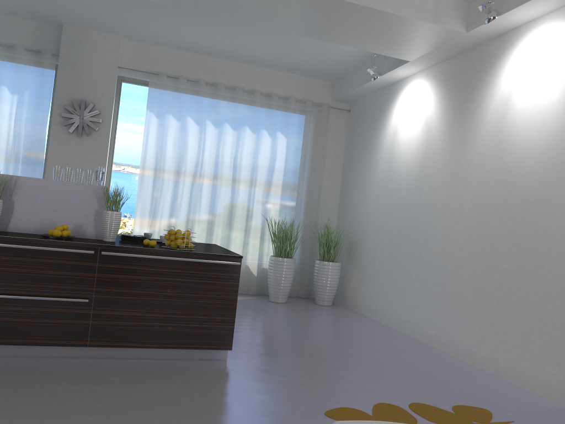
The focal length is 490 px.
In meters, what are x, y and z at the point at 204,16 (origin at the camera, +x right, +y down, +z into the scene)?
(-0.93, -2.33, 5.85)

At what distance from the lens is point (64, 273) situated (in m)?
3.55

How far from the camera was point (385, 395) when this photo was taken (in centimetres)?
353

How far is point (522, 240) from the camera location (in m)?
4.24

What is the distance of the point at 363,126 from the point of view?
7.42m

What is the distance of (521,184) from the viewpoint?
432cm

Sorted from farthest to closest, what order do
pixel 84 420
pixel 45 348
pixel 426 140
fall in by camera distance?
pixel 426 140 → pixel 45 348 → pixel 84 420

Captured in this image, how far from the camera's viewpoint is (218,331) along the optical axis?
390 cm

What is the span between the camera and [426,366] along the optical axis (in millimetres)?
4441

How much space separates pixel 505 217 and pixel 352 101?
3929 millimetres

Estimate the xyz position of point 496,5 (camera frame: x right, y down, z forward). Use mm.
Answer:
(1941, -1870, 4441)

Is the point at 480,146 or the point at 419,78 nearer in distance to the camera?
the point at 480,146

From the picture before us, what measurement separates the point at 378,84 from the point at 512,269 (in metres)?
3.43

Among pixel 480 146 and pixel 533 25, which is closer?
pixel 533 25

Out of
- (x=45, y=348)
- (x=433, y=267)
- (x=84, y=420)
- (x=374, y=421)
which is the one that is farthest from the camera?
(x=433, y=267)

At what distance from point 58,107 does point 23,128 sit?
1.80ft

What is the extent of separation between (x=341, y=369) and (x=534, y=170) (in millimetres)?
2356

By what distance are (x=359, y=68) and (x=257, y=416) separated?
547 cm

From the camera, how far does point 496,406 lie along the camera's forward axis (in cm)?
354

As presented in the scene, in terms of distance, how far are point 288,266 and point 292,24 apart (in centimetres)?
332

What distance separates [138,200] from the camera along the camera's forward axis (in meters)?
7.01

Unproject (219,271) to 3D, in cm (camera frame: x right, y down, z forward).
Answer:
(-50, 48, 389)

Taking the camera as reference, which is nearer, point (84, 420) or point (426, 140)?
point (84, 420)
